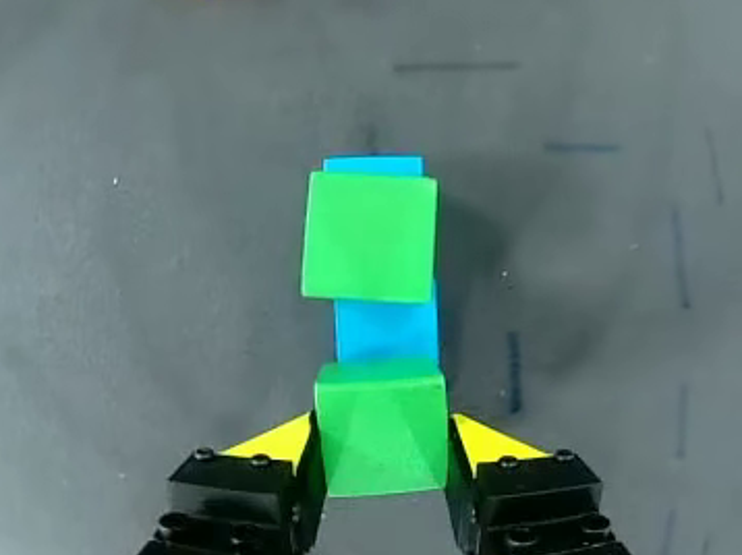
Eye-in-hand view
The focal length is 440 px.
How far should the jaws open to grab the green cube at (367, 222)?
=> Approx. 3.0 cm
camera to the green cube at (367, 222) distance pls
=> Approx. 10.1 cm
